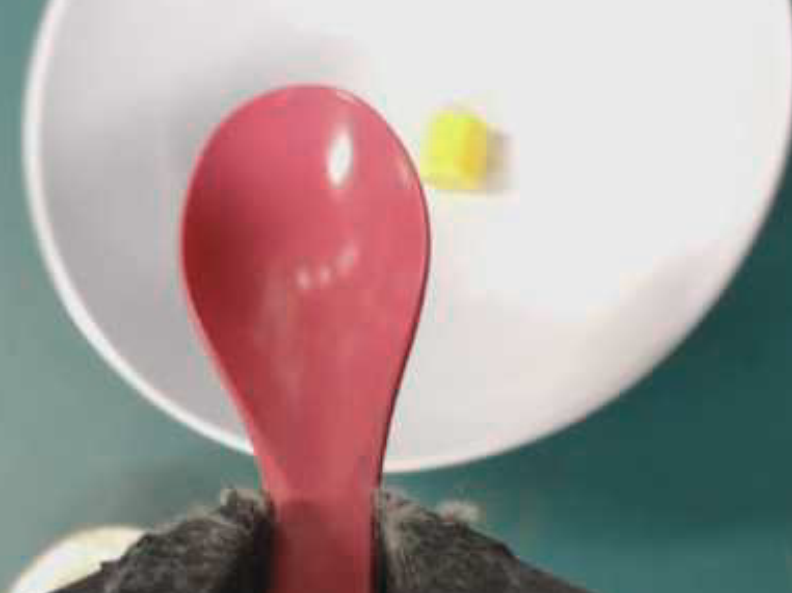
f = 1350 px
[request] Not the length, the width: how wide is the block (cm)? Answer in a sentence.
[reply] That'd be about 1.4 centimeters.
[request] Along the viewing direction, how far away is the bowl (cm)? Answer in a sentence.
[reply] The depth is 28.4 centimeters.
